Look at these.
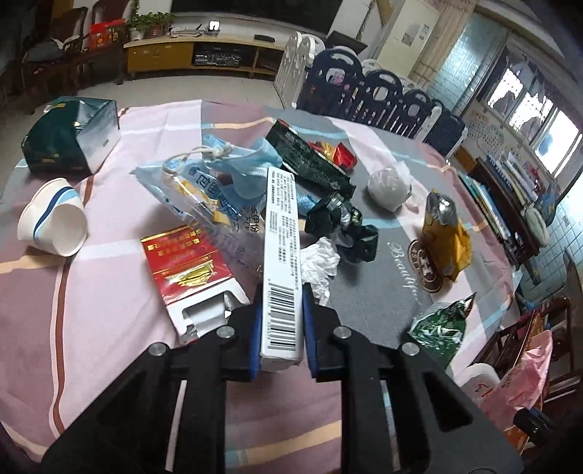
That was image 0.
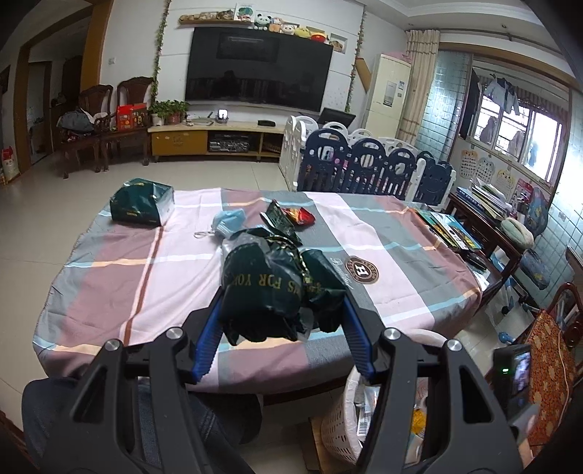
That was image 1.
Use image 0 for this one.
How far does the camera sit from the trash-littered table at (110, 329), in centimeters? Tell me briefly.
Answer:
It's 13.1 centimeters away.
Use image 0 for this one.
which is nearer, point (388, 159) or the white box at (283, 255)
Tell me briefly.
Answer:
The white box at (283, 255) sits closer.
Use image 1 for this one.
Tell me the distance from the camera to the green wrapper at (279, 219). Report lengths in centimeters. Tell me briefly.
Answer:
Estimated at 52.6 centimeters.
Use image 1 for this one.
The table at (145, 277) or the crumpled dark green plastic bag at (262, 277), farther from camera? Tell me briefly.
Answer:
The table is further.
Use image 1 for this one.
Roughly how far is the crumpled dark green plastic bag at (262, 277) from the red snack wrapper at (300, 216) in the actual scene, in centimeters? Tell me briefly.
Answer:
~46.1 centimeters
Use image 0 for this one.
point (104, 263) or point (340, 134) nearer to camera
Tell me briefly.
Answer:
It's point (104, 263).
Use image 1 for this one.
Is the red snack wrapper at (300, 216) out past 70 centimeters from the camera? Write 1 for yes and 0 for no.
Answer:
0
